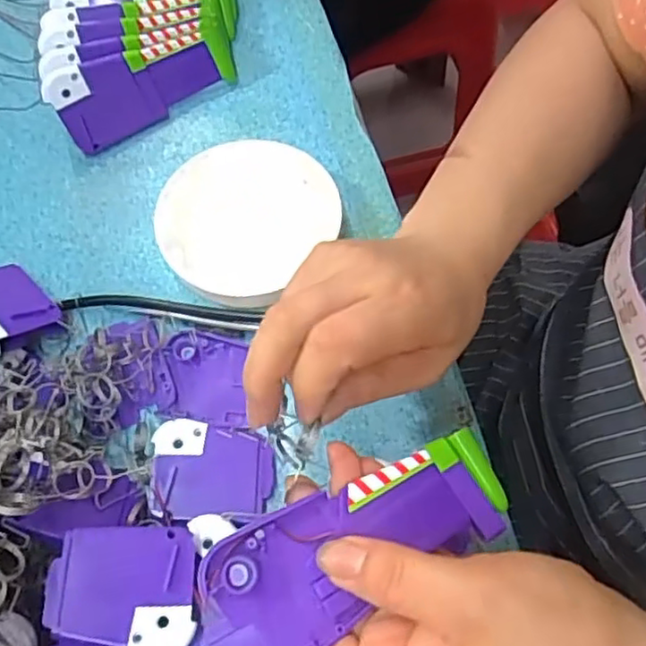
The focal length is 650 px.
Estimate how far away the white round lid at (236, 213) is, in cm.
39.1
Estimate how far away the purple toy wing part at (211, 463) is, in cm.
33.5
